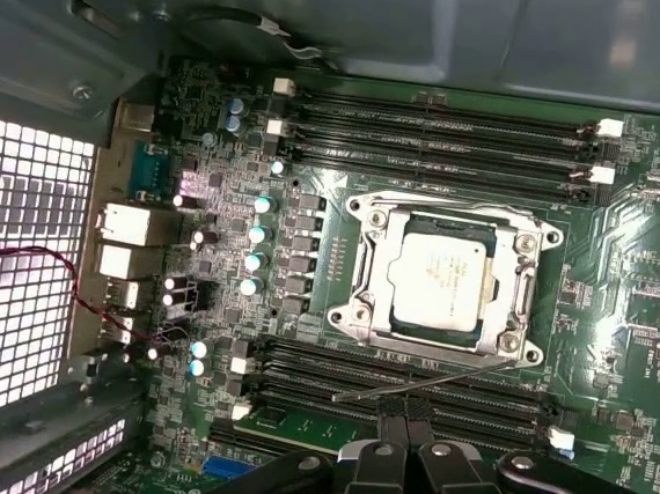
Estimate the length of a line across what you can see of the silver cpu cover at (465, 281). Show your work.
Real size ≈ 8.2 cm
Edge pixels: (356, 264), (533, 293)
Size in pixels = √((533 − 356)² + (293 − 264)²) = 179 px
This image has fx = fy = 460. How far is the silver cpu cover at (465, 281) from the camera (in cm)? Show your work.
Depth = focal length × real size ÷ size in pixels = 460 × 8.2 ÷ 179 = 21.1 cm
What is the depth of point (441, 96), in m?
0.220
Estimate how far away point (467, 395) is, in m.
0.213
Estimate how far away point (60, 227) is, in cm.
19.5
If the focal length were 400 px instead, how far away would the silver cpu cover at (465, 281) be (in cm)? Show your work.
Depth = focal length × real size ÷ size in pixels = 400 × 8.2 ÷ 179 = 18.3 cm
